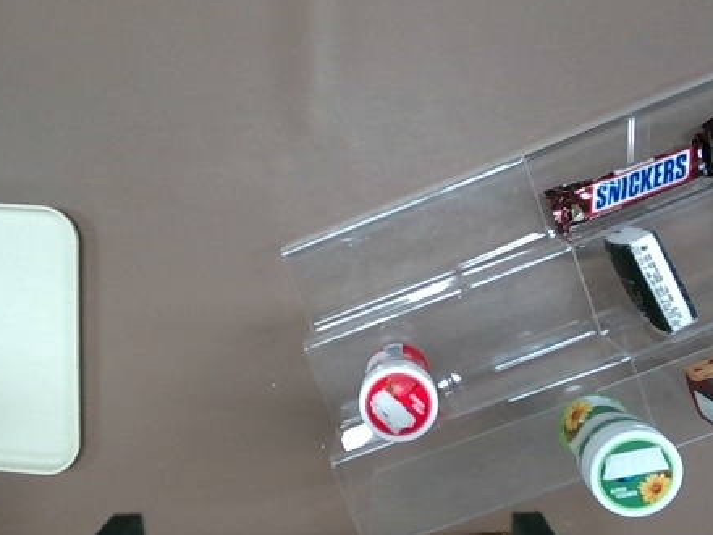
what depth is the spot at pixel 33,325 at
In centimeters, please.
61 centimeters, roughly.
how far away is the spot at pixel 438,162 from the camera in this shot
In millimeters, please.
It's about 563 millimeters away.
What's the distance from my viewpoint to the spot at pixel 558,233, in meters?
The spot at pixel 558,233 sits about 0.51 meters away.
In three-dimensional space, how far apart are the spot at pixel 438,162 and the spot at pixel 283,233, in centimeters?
My estimate is 15 centimeters.
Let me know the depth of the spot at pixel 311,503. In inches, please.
The spot at pixel 311,503 sits about 24 inches away.
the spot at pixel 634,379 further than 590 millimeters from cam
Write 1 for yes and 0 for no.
0
